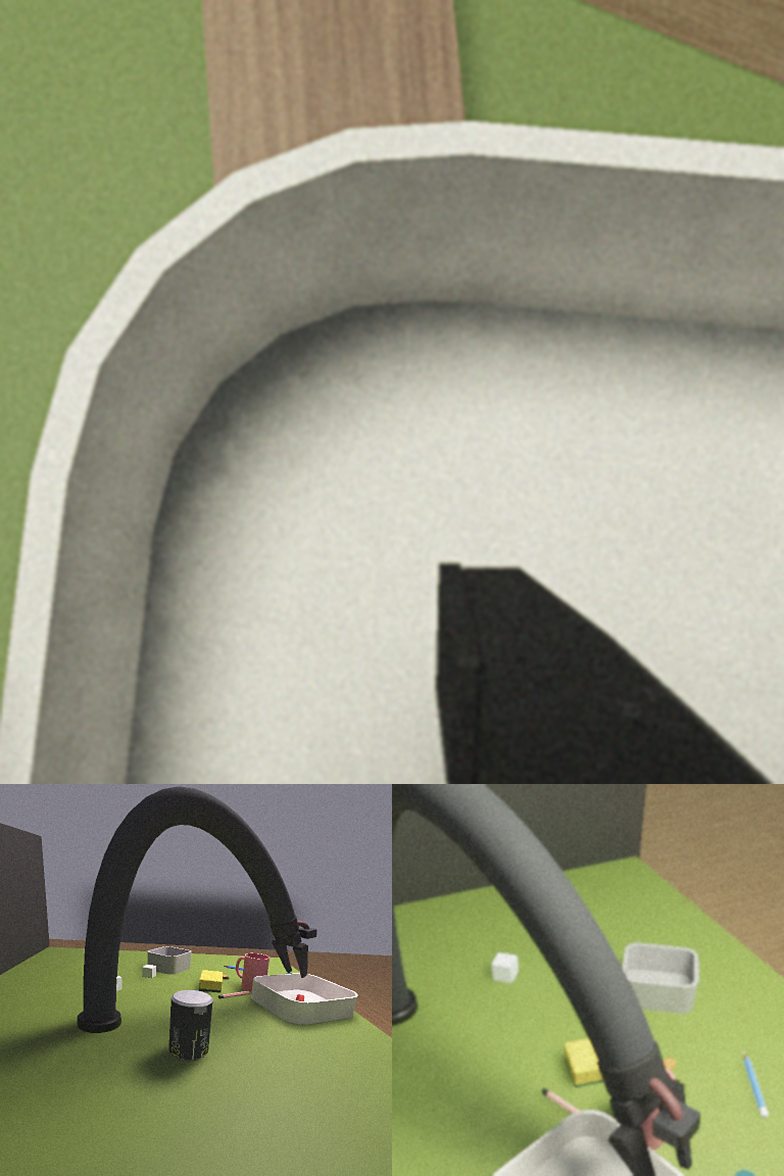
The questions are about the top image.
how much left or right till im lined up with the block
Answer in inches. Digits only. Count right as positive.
0.5
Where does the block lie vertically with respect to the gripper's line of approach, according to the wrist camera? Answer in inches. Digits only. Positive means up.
2.2
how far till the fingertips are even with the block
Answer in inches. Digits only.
2.7
